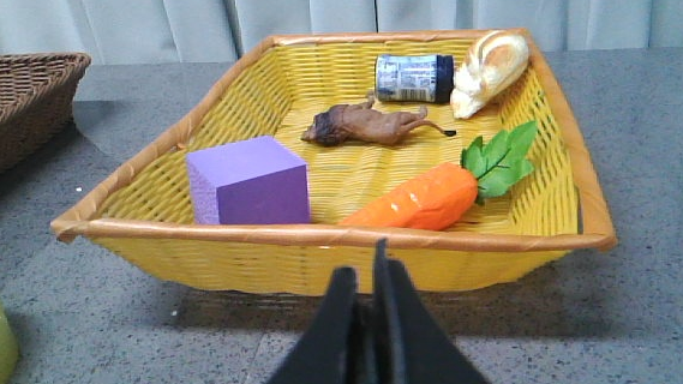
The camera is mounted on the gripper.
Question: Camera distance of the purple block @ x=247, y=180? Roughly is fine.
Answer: about 34 cm

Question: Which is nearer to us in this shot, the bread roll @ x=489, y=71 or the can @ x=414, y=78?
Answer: the bread roll

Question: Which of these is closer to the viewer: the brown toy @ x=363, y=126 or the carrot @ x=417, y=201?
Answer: the carrot

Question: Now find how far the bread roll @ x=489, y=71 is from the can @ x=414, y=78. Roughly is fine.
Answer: about 11 cm

